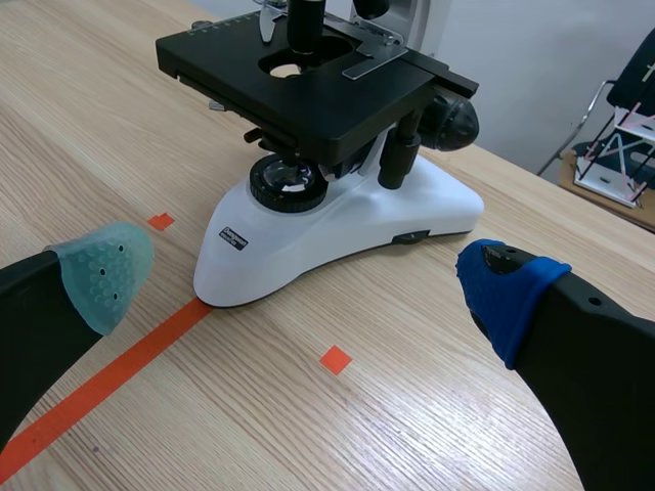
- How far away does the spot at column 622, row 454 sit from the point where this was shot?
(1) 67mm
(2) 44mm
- 1
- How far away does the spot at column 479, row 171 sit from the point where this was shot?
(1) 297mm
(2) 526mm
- 2
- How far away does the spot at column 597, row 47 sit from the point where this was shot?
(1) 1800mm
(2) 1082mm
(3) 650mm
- 2
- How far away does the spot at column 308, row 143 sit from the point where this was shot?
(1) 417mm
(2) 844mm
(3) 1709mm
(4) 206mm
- 4
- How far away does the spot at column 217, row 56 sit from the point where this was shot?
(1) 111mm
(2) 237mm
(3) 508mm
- 2
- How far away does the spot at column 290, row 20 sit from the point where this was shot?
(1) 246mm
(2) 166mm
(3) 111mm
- 1
